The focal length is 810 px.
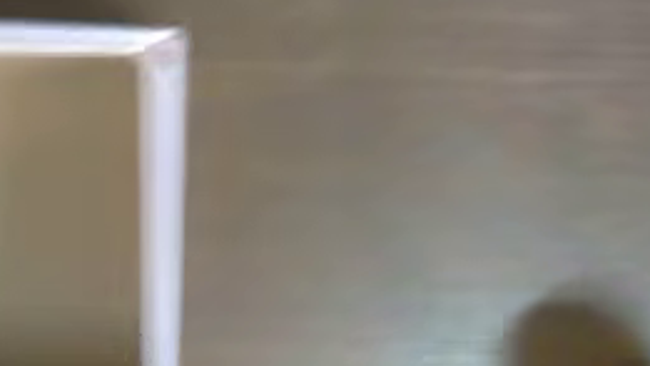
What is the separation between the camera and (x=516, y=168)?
329 mm

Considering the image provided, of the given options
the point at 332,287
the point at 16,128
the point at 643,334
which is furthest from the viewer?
the point at 643,334

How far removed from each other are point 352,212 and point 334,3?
0.261 ft

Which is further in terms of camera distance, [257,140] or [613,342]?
[613,342]

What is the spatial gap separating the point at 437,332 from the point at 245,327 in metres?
0.075

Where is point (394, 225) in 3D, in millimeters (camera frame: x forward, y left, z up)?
(323, -26, -17)

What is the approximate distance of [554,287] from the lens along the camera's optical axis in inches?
13.17

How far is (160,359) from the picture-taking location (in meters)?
0.310

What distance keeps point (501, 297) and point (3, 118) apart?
0.675 feet

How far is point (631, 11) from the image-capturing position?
1.087 feet

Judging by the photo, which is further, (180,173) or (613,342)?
(613,342)

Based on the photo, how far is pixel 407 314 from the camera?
12.85 inches

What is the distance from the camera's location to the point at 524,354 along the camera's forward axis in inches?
13.18

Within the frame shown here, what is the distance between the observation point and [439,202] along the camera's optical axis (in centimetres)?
32.5

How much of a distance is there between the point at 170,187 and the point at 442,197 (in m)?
0.105

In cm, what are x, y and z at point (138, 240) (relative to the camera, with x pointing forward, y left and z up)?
(30.6, 7.2, -2.2)

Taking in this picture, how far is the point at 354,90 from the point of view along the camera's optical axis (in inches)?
12.48

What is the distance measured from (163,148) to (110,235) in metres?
0.039

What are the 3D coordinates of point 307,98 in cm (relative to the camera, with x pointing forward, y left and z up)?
(31.4, 0.8, 3.2)

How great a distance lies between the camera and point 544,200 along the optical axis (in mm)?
331

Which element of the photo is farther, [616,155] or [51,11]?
[616,155]

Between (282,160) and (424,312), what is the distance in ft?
0.269

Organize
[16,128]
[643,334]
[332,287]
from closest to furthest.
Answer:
[16,128] → [332,287] → [643,334]
